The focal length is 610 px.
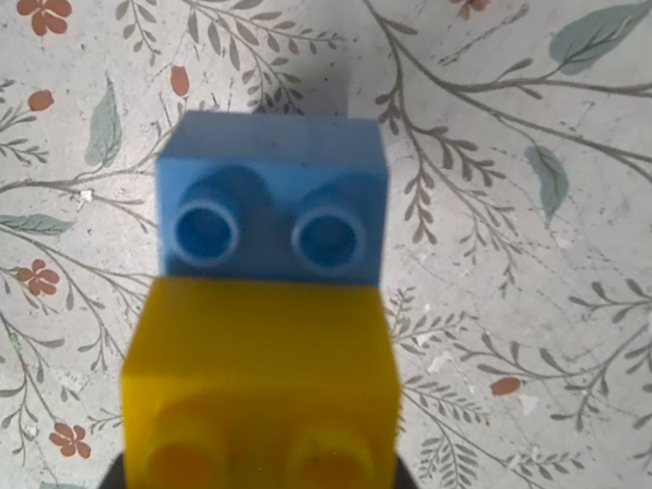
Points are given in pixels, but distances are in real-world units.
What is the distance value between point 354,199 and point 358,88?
0.374 ft

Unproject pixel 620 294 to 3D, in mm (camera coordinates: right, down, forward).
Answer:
(99, 14, 224)

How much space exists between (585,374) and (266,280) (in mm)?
187

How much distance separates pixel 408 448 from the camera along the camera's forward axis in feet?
0.844

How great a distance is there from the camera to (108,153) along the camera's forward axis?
200mm

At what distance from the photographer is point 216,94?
19.0 centimetres

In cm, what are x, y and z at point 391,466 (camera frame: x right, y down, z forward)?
(0.7, 2.4, 7.7)

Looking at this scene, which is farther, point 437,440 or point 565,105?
point 437,440

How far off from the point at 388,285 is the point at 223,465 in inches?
6.07

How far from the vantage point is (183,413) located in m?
0.073

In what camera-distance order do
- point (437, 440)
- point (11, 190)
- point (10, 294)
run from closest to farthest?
point (11, 190), point (10, 294), point (437, 440)

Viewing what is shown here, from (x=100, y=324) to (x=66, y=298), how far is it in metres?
0.016

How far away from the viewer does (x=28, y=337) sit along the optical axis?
236 millimetres

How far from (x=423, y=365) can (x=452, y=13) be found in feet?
0.397

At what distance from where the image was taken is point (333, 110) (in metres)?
0.193

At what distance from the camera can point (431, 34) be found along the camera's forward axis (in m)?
0.182

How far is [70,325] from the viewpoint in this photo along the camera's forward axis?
0.234m

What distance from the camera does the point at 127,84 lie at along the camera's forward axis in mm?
189

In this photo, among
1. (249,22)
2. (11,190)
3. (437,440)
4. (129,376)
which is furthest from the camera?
(437,440)

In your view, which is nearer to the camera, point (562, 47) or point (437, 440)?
point (562, 47)

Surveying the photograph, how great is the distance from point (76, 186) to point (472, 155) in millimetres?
136

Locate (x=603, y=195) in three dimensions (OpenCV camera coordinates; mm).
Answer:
(89, -17, 206)

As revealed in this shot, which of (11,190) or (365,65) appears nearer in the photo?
(365,65)
